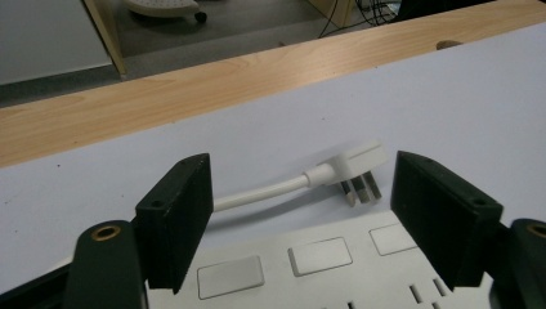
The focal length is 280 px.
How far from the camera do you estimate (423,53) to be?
1.128 feet

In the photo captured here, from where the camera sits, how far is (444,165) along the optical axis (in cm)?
20.8

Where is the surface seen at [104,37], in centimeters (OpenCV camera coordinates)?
(-69.4, -48.1, 114.2)

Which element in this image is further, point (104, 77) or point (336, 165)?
point (104, 77)

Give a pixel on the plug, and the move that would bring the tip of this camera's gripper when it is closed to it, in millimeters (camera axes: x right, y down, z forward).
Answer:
(357, 165), offset (40, -1, 50)

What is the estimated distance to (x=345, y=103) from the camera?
0.247 m

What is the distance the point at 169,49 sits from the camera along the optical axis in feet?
4.650

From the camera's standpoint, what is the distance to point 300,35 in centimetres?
154.7

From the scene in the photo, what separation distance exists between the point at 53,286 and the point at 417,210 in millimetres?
98

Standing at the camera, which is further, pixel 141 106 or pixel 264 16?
pixel 264 16

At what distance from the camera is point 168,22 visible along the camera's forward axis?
5.210 ft

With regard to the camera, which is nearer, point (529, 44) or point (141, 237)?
point (141, 237)

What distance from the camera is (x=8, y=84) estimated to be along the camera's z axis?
1148 mm

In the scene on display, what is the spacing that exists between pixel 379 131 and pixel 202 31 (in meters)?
1.548

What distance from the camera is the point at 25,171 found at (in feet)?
0.621

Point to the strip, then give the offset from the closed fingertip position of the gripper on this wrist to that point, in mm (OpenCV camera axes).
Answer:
[309, 264], offset (8, 45, 20)

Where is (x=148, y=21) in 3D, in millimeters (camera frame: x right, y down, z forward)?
(-715, -767, 1593)
